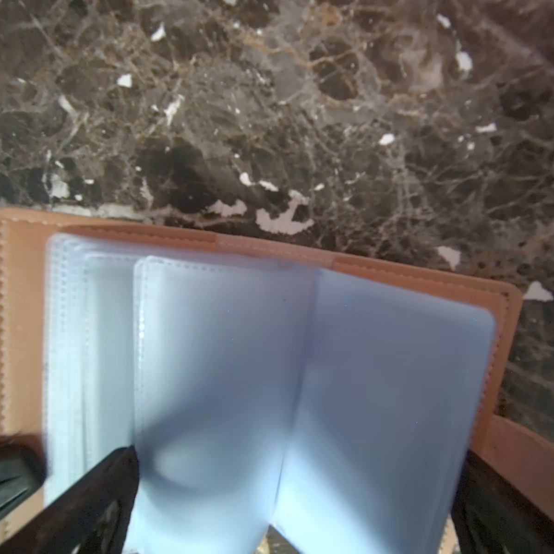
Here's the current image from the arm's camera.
Aiming the tool tip at the tan leather-look folding card holder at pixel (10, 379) without moving forward requires 75 mm to the left and 29 mm up.
